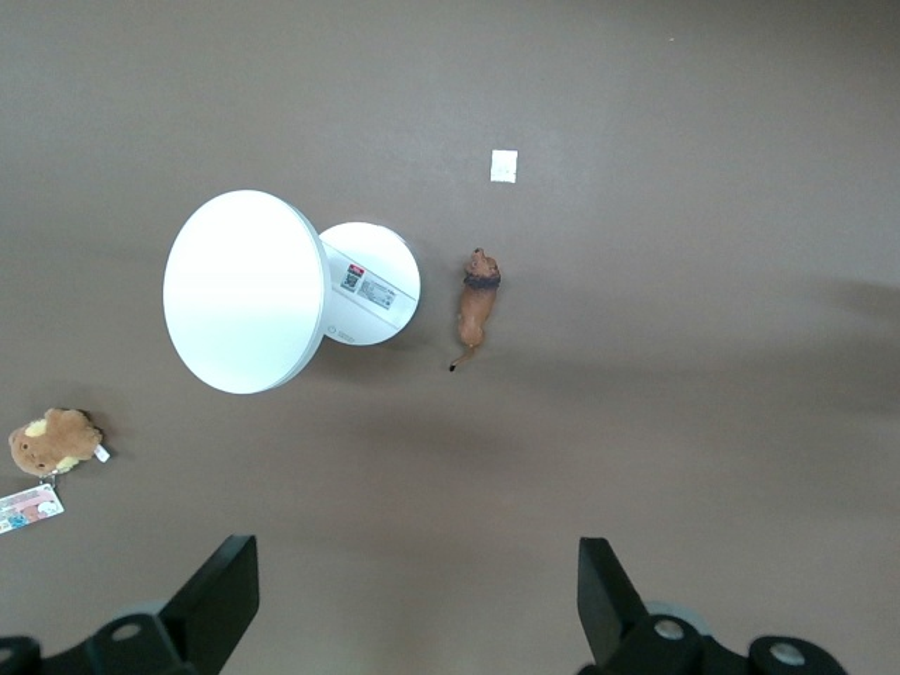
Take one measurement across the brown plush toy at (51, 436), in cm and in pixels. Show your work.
Real size: about 5.8 cm
Edge pixels: (40, 419), (71, 468)
Size in the image = sqrt((71 - 40)^2 + (468 - 419)^2) = 58 px
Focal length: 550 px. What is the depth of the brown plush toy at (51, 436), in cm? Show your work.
Depth = focal length * real size / size in the image = 550 * 5.8 / 58 = 55.0 cm
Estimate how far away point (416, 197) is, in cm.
53.3
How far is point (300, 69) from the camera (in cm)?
50.9
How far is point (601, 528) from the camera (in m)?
0.603
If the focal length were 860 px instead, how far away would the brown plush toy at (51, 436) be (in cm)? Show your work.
Depth = focal length * real size / size in the image = 860 * 5.8 / 58 = 86.0 cm
